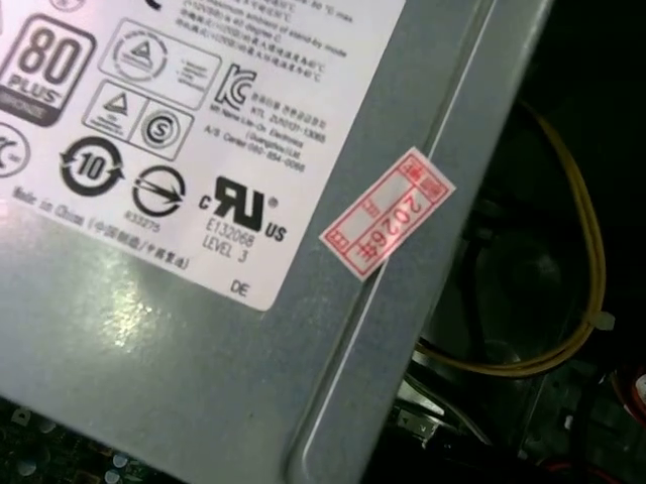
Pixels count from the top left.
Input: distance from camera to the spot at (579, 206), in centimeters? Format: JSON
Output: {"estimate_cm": 11.2}
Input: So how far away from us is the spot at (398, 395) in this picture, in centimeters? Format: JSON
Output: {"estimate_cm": 18.9}
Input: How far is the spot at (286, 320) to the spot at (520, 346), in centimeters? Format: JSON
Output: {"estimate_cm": 18.7}
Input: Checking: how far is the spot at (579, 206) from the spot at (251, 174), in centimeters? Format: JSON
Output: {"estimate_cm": 10.5}
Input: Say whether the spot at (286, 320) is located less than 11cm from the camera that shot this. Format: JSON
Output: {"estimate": true}
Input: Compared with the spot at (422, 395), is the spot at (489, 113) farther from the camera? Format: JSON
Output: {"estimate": false}
